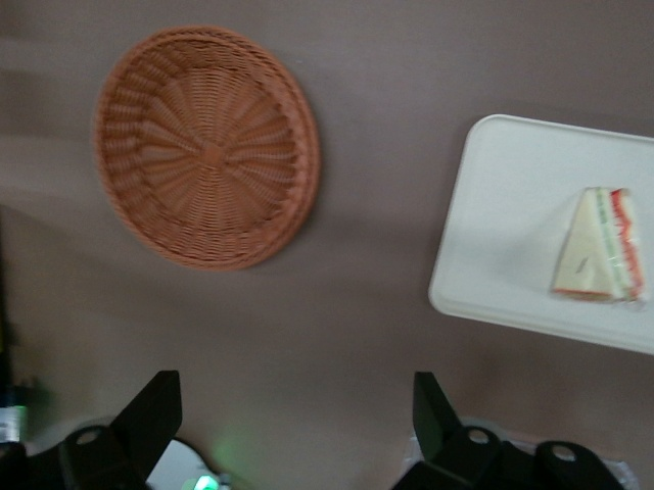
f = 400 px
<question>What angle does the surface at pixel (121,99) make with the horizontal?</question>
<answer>around 57 deg</answer>
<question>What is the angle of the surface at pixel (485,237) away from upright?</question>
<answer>around 90 deg</answer>
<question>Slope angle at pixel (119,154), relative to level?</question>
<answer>around 55 deg</answer>
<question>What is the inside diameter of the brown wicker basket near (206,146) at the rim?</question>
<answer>around 0.27 m</answer>
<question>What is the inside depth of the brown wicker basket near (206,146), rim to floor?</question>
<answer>around 0.05 m</answer>
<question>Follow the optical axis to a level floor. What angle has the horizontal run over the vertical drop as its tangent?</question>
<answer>around 17 deg</answer>
